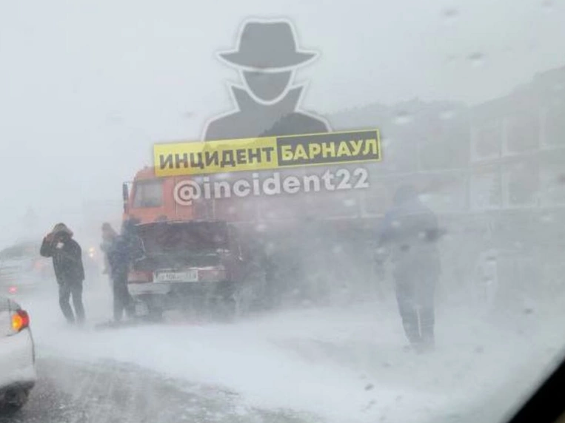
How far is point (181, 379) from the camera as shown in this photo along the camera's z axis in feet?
24.9

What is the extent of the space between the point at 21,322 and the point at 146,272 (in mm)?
4664

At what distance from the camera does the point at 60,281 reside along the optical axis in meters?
11.2

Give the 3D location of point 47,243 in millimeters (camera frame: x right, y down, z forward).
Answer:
(-3099, 425, 11026)

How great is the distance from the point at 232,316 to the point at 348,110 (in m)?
3.09

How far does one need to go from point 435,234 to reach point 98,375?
11.6ft

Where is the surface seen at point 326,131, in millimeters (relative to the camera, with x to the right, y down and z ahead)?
(587, -1085, 11489)

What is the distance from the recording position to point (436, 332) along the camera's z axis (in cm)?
849

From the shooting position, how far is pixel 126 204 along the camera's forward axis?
495 inches

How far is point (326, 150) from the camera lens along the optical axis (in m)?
11.7

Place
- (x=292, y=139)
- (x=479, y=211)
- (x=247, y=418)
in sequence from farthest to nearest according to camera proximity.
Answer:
(x=292, y=139), (x=479, y=211), (x=247, y=418)

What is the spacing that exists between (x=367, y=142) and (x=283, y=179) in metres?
1.26

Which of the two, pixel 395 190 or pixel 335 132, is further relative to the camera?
pixel 335 132

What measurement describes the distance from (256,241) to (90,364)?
3.67 m

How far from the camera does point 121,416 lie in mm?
6221

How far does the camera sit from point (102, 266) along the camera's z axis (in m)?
12.0

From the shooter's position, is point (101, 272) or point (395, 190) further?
point (101, 272)

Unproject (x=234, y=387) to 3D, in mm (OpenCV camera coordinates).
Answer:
(-405, 1474, 7131)

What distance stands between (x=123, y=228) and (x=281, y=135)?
2.60 m

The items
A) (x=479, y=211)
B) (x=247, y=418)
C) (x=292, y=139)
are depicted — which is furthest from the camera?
(x=292, y=139)

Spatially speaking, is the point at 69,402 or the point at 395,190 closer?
the point at 69,402

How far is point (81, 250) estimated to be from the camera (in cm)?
1147

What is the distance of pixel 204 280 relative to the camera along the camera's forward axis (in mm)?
10784
